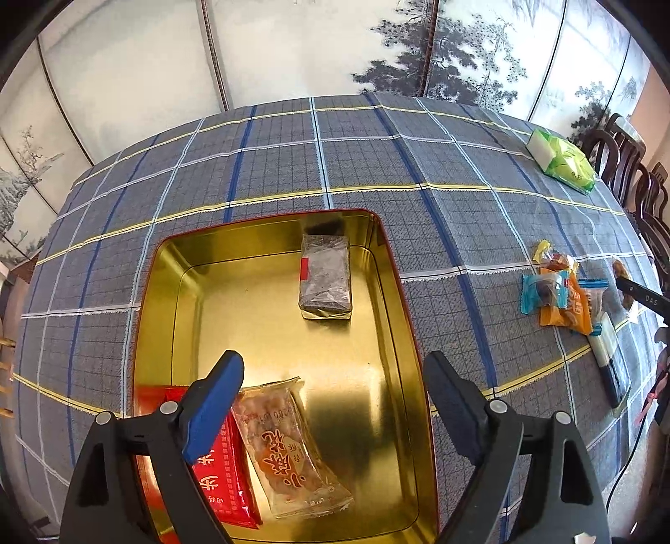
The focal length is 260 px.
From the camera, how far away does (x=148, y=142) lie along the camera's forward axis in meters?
0.350

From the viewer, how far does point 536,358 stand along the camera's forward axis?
0.558 feet

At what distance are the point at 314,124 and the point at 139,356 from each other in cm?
35.8

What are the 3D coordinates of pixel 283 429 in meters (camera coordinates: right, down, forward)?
(-0.030, 0.086, 0.134)

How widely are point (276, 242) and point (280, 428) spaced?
5.42 inches

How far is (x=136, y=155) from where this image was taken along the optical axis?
332mm

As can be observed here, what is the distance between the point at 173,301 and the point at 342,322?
0.465ft

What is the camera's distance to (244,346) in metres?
0.182

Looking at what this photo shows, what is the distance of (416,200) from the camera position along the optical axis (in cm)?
25.0

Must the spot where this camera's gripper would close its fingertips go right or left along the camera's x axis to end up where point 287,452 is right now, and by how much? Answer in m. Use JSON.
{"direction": "left", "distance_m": 0.027}

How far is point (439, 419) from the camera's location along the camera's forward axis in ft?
0.510

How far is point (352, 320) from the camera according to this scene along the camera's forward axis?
7.56 inches

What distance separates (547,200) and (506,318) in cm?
22.9

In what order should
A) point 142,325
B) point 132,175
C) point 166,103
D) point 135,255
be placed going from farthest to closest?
1. point 166,103
2. point 132,175
3. point 135,255
4. point 142,325

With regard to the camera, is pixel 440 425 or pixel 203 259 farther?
pixel 203 259

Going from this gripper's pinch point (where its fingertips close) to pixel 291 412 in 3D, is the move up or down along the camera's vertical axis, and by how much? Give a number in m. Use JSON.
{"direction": "down", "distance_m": 0.041}

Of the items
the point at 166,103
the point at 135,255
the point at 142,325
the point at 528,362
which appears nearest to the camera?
the point at 142,325

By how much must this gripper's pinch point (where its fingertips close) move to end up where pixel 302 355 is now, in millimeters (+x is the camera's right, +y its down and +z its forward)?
(-22, 16, 50)

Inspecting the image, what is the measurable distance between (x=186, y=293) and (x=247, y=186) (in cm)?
13.7

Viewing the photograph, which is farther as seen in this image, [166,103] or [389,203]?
[166,103]

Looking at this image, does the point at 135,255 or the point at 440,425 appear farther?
the point at 135,255

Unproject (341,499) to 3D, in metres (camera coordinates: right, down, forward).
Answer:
(0.005, 0.134, 0.120)

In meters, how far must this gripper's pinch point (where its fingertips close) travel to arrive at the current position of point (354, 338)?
0.057

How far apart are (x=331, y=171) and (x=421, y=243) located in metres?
0.130

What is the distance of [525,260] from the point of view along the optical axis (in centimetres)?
21.7

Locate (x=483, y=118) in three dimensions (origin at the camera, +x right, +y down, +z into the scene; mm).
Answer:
(301, -336, 374)

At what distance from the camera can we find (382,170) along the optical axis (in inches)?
10.71
